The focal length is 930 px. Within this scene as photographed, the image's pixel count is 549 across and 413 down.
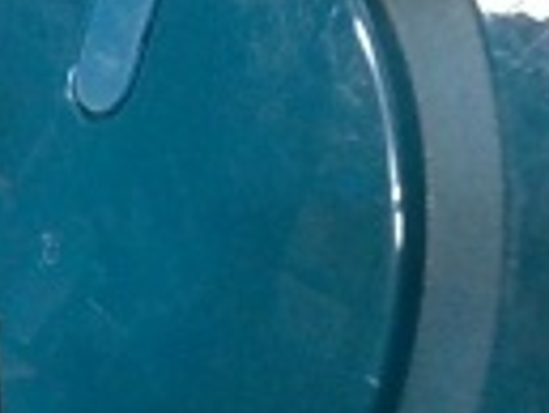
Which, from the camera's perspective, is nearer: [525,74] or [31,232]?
[525,74]

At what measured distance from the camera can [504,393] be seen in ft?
0.26

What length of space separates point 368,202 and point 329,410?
21 millimetres

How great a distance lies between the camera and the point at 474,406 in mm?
81

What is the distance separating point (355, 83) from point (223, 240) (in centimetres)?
2.3

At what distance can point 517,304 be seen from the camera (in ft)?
0.26

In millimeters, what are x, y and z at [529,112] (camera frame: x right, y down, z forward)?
(22, -8, 82)

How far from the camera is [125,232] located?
0.11 metres

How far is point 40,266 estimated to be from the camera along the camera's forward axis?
0.407ft

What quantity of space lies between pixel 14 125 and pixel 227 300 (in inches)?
1.89

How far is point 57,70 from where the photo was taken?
0.416 feet

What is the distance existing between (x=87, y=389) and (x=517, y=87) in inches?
2.55

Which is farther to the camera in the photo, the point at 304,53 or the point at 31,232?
the point at 31,232

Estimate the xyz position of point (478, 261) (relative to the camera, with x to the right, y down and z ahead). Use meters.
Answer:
(0.018, 0.005, 0.083)

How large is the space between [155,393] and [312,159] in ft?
0.11

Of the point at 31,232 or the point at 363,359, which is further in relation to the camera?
the point at 31,232

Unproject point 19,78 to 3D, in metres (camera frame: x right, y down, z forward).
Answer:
(-0.036, -0.018, 0.132)

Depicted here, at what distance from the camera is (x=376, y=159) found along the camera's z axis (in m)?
0.09

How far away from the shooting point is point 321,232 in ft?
0.31

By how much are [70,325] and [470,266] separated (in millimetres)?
57

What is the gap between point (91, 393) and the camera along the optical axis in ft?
0.38
